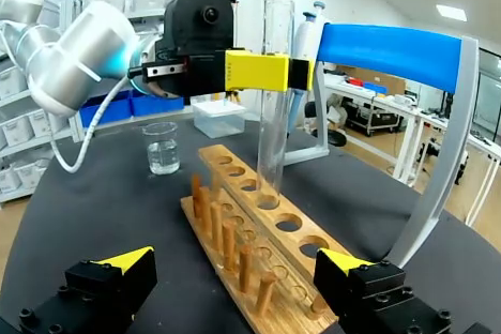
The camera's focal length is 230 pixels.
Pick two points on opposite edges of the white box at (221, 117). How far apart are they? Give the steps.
Physical span ≈ 13.6 cm
Endpoints: (194, 121), (244, 115)
Apparent span = √((244 - 194)² + (121 - 115)²) = 50 px
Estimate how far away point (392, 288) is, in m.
0.061
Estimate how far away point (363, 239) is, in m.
0.254
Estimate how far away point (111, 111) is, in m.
1.481
